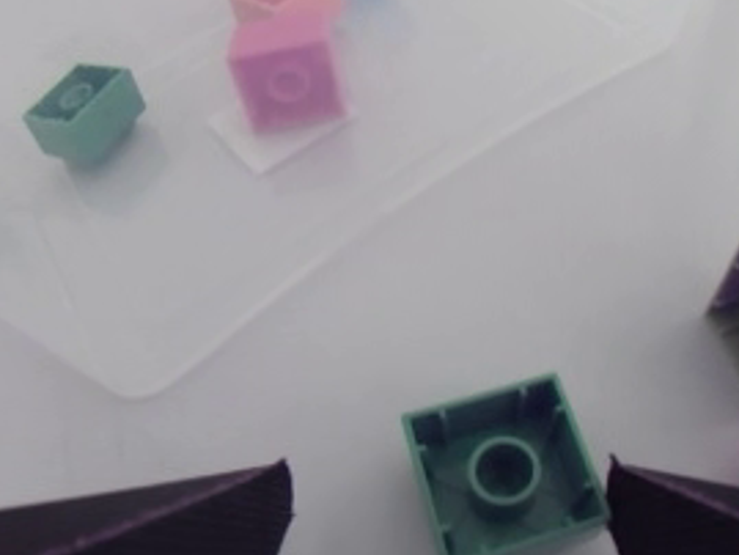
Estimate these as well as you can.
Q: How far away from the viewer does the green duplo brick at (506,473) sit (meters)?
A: Approx. 0.115 m.
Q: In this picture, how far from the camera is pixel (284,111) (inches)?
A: Approx. 7.6 in.
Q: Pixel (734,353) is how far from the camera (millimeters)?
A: Approx. 132 mm.
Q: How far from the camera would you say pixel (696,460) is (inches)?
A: Approx. 4.7 in.
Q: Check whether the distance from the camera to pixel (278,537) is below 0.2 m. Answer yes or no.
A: Yes.
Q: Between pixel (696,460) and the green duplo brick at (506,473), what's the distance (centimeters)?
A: Approx. 4.6 cm.
